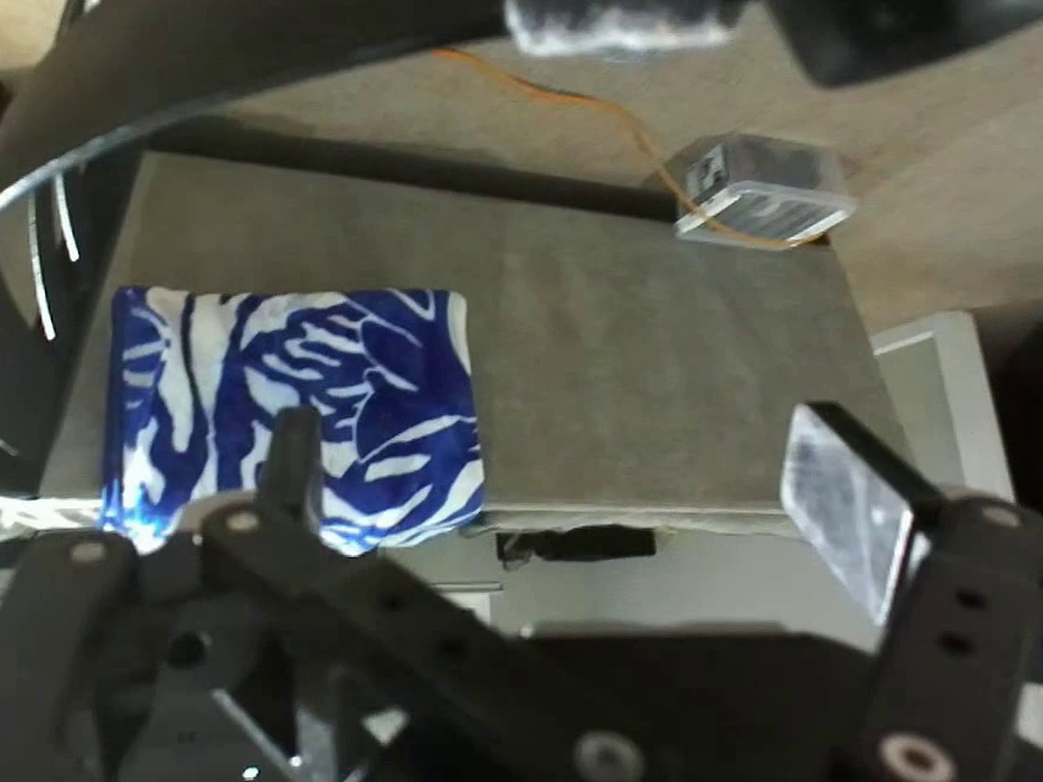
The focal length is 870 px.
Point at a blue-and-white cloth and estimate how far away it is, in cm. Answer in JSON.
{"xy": [224, 357], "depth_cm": 137.2}
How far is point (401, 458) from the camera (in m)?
1.409
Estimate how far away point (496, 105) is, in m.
1.709
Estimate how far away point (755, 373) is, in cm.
183.6
